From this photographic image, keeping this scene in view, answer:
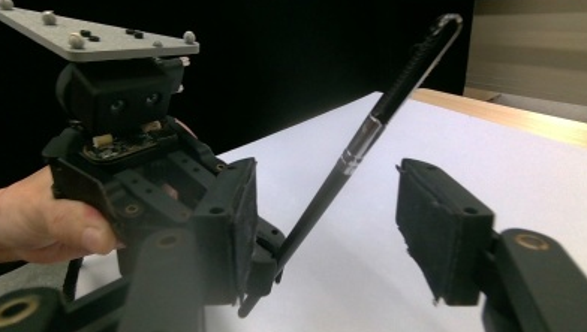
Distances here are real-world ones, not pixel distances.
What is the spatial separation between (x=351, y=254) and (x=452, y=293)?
0.200 metres

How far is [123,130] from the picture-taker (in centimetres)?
17.3

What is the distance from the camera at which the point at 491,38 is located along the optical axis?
1.391m

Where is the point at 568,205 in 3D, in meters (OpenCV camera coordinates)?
(0.230, 0.033, 0.267)

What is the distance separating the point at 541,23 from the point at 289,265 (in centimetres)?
148.1

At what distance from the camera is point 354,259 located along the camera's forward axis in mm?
267

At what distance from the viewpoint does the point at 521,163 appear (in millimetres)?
327

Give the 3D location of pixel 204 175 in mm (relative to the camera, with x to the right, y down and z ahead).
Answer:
(-48, 5, 176)

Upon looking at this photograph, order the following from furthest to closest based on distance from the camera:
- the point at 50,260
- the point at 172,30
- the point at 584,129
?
the point at 172,30
the point at 584,129
the point at 50,260

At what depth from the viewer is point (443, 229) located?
0.251 ft

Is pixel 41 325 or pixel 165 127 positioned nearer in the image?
pixel 41 325

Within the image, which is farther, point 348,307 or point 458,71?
point 458,71

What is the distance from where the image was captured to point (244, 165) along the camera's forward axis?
103mm

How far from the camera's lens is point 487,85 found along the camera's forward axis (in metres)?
1.499

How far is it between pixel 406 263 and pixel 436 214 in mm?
192

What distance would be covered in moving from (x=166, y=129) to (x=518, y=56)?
1589 millimetres

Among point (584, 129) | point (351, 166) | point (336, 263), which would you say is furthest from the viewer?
point (584, 129)

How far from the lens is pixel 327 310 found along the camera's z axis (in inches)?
9.14

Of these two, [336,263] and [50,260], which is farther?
[336,263]

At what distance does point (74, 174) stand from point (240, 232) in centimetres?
11.7

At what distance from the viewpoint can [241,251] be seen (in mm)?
79

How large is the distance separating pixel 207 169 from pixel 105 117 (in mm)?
55

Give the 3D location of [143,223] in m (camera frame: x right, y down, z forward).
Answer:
(-0.066, 0.025, 0.143)
